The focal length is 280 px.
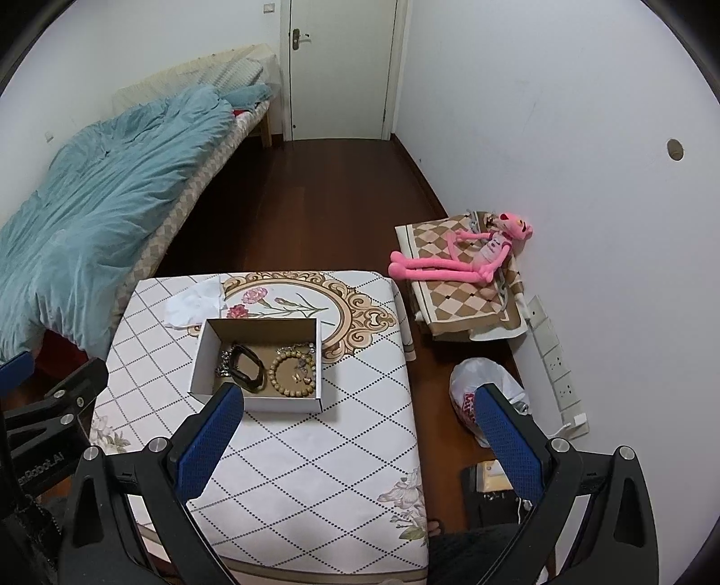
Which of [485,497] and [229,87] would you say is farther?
[229,87]

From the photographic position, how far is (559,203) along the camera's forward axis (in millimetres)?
561

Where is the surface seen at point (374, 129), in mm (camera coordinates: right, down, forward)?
(144, -1513, 2028)

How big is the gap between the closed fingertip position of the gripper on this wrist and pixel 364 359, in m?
0.30

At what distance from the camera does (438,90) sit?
1.11 m

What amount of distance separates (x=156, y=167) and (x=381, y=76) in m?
1.90

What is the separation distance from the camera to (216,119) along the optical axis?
89.8 centimetres

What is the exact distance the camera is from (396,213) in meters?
1.42

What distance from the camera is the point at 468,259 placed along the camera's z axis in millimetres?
903

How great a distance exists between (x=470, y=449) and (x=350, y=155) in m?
1.98

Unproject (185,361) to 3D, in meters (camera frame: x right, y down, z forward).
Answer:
(-0.288, 0.092, 0.392)

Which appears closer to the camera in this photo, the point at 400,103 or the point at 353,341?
the point at 353,341

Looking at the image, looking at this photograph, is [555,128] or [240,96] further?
[240,96]

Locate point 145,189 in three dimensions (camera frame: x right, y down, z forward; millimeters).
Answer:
(-566, -311, 530)

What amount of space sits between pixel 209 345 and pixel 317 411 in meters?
0.19

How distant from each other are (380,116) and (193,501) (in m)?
2.53

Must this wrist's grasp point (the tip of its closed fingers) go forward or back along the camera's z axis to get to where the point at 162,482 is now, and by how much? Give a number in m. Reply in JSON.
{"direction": "back", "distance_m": 0.081}

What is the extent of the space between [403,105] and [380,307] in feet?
6.59

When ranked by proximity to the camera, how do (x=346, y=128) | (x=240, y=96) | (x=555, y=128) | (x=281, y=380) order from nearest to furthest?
(x=281, y=380)
(x=555, y=128)
(x=240, y=96)
(x=346, y=128)

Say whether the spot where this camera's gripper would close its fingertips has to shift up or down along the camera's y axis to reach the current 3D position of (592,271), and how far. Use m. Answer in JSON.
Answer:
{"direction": "up", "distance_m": 0.119}

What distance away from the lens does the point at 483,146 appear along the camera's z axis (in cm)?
87.7

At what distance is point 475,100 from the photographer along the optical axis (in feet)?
2.72

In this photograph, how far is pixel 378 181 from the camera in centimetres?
163.6

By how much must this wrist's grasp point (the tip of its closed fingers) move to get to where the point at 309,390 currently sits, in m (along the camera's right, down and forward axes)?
(-0.069, 0.083, 0.249)

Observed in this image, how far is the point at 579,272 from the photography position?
527mm

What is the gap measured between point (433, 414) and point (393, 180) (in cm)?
143.6

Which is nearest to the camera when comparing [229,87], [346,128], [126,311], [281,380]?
[281,380]
